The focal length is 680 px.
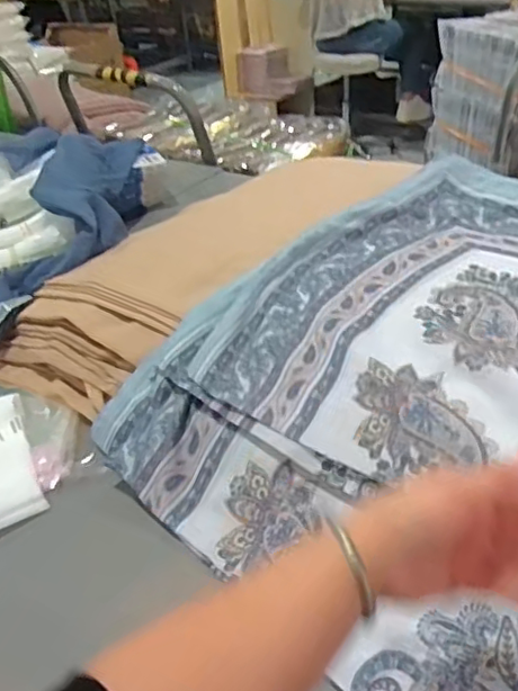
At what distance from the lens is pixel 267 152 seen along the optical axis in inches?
59.37

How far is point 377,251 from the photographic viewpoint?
2.598 feet

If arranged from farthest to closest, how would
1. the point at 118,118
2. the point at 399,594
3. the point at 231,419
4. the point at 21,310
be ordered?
1. the point at 118,118
2. the point at 21,310
3. the point at 231,419
4. the point at 399,594

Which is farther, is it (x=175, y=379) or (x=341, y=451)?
(x=175, y=379)

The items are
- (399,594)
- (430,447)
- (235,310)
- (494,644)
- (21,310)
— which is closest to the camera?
(399,594)

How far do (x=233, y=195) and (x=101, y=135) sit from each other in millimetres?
879

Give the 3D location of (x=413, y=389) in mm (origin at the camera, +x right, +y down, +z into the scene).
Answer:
(135, 39, 587)

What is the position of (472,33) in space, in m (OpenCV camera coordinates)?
(0.529, -0.770, 1.695)

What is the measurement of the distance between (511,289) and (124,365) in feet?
1.399

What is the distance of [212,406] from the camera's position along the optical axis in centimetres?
65.1

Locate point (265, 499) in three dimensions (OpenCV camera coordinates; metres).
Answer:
(0.006, 0.138, 0.602)

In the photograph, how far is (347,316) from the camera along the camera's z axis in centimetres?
68.5

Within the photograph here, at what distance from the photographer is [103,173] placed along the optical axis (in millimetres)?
1172

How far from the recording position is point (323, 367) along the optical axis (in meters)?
0.645

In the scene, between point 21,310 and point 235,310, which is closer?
point 235,310

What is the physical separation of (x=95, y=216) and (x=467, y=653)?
719 millimetres

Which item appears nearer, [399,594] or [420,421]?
[399,594]

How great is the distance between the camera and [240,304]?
710 mm

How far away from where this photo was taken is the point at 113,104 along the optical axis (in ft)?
6.192

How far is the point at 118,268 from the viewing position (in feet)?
2.925

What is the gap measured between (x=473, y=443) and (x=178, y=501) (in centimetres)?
27.3

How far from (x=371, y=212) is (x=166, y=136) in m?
0.943

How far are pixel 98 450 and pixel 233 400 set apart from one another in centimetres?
16.8
